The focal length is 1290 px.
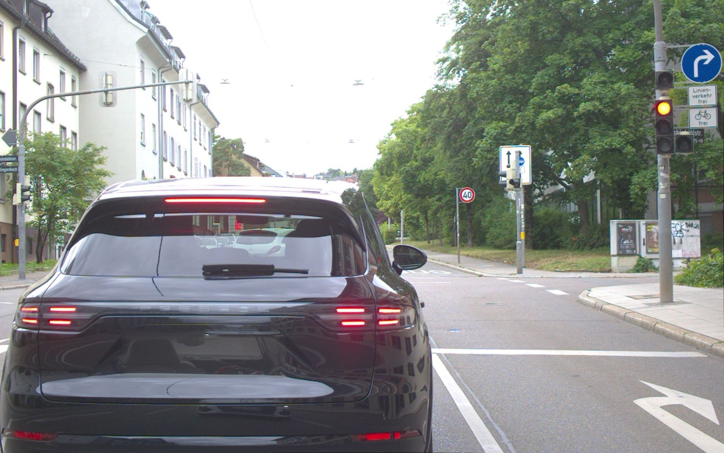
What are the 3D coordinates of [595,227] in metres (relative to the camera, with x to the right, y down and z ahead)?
(9.80, 0.22, 53.77)

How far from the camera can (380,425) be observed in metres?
5.30

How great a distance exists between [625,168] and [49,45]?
29798mm

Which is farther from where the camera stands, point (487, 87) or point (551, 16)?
point (487, 87)

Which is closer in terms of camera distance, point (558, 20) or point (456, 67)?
point (558, 20)

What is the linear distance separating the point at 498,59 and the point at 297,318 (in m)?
49.5

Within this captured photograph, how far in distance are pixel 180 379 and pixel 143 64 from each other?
2551 inches

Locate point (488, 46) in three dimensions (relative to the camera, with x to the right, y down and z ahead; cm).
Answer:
(508, -688, 5114)

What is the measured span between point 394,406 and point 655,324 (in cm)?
1226

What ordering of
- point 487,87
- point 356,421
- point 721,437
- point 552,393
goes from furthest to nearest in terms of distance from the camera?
point 487,87
point 552,393
point 721,437
point 356,421

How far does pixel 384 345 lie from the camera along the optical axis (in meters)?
5.41

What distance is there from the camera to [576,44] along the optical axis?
42.3 meters

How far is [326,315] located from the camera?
5.37 meters

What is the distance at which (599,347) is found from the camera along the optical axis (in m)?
14.8

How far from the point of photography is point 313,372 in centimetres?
525

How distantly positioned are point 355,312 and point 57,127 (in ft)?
187

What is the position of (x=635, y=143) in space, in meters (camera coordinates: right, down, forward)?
(8.54, -2.42, 40.03)

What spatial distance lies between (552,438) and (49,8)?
5826 centimetres

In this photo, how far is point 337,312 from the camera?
5.37 metres

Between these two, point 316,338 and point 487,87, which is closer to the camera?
point 316,338

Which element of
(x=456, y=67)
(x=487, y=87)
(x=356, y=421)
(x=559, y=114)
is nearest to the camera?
(x=356, y=421)

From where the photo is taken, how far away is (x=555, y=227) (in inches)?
2397

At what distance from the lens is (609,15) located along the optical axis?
43.9 meters
